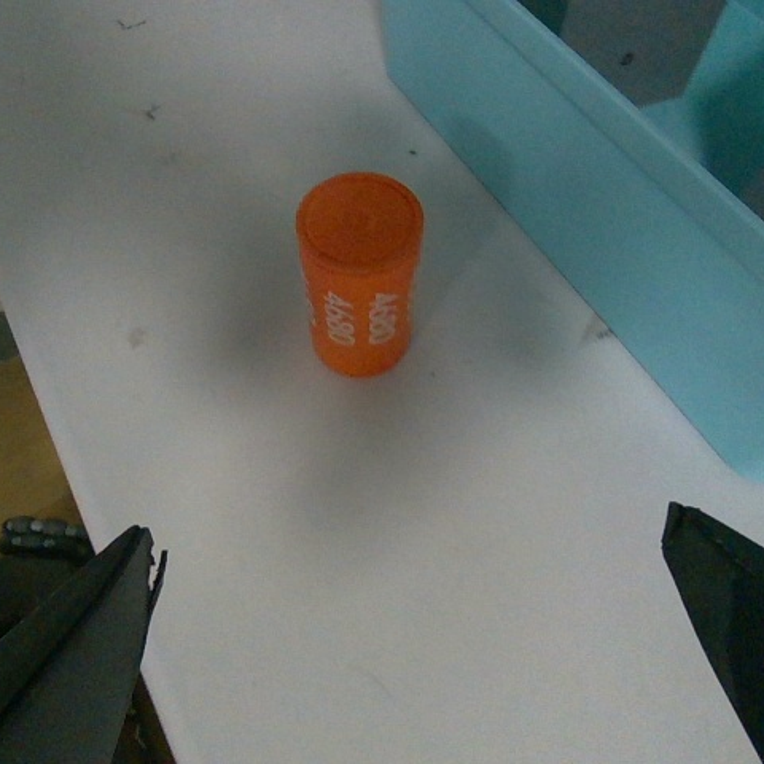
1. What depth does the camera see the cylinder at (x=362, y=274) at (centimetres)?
Around 21.5 centimetres.
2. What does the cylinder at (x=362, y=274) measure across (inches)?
Around 1.6 inches.
